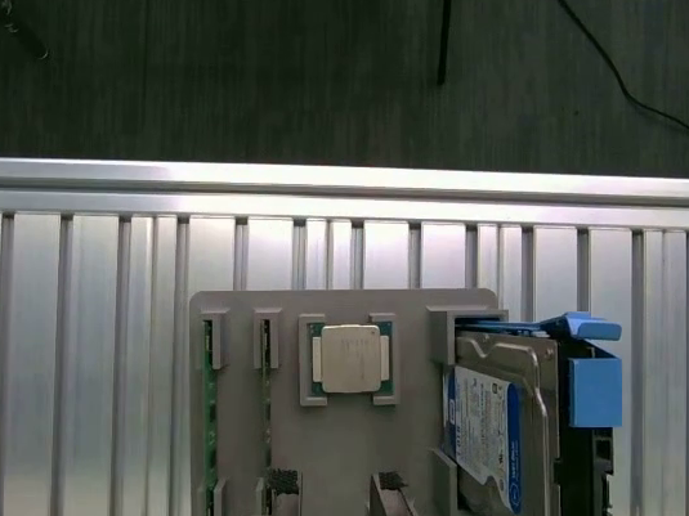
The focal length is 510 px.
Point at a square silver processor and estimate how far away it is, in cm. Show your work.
Location: (352, 349)
Edges: (351, 324), (351, 393)
Span in the image = 393 - 324 = 69 px
Actual span ≈ 4.4 cm
Depth = focal length × actual span / span in the image = 510 × 4.4 / 69 = 32.5 cm
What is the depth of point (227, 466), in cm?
33.3
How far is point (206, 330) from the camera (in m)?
0.32
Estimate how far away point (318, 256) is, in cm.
34.9
